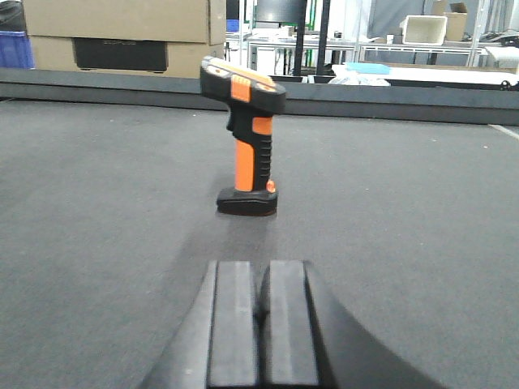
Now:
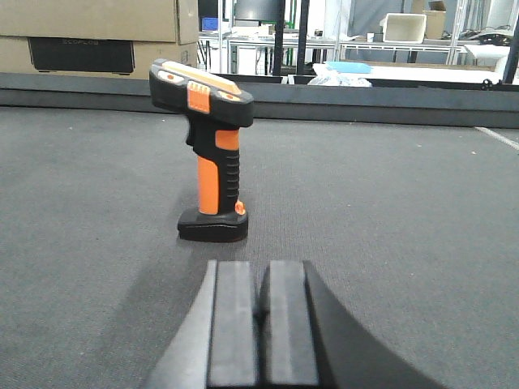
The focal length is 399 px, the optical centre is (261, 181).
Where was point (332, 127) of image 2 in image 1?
[351, 123]
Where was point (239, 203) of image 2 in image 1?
[270, 182]
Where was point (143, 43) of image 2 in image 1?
[176, 43]
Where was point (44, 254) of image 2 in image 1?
[106, 221]
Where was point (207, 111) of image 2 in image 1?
[247, 100]
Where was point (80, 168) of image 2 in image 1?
[125, 154]
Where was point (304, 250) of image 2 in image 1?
[326, 224]
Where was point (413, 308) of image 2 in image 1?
[421, 269]
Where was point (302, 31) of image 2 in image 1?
[323, 32]
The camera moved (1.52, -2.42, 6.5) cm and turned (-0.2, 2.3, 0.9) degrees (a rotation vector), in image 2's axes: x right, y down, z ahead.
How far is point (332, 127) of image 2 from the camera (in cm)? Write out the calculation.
Same point in image 1: (351, 123)
Lens distortion: small
Corrected for the turn = (351, 123) rotated by (0.2, -2.3, -0.9) degrees = (333, 121)
Parallax in y = 121 − 127 = -6 px, too small to triangulate
Depth ≈ 87.2 cm
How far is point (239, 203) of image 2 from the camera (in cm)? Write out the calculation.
Same point in image 1: (270, 182)
Lens distortion: small
Corrected for the turn = (270, 182) rotated by (0.2, -2.3, -0.9) degrees = (254, 181)
Parallax in y = 181 − 203 = -22 px
Pixels from centre = 181 − 181 = 0 px
Depth = (focal length × move down − pixels from centre × move ahead) ÷ parallax = (399 × (-2.42) − 0 × 6.5) ÷ (-22) = (-965.58 − 0) ÷ (-22) = -965.58 ÷ (-22) = 43.9 cm
